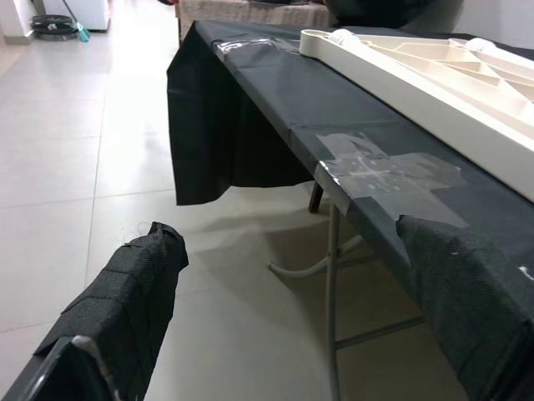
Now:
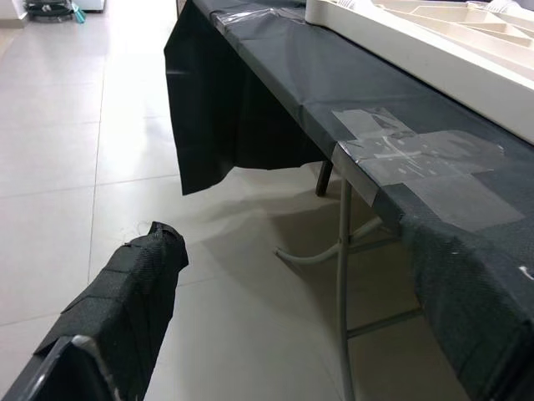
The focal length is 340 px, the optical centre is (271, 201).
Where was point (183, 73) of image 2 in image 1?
[184, 95]
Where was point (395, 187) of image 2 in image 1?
[365, 200]
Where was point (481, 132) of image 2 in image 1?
[444, 155]
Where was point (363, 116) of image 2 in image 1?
[343, 139]
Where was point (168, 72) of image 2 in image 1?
[170, 92]
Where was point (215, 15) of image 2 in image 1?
[216, 44]
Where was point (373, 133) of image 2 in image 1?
[350, 154]
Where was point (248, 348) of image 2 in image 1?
[239, 358]
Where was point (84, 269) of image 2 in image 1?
[81, 279]
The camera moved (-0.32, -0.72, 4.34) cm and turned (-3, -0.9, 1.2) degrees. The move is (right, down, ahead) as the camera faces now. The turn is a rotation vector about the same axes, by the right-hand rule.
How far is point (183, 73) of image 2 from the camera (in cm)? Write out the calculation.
Same point in image 1: (184, 95)
Lens distortion: small
Corrected for the turn = (184, 95) rotated by (3, 0.9, -1.2) degrees = (186, 77)
Disparity in y = 77 - 73 = 4 px, too small to triangulate
Depth ~ 77.5 cm
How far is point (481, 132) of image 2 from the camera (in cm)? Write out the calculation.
Same point in image 1: (444, 155)
Lens distortion: small
Corrected for the turn = (444, 155) rotated by (3, 0.9, -1.2) degrees = (451, 133)
Disparity in x = 451 - 481 = -30 px
Pixels from centre = 451 - 271 = 180 px
Depth = (focal length * move right - pixels from centre * move ahead) / disparity = (340 * (-0.32) - 180 * 4.34) / (-30) = (-108.8 - 781.2) / (-30) = -890 / (-30) = 29.7 cm
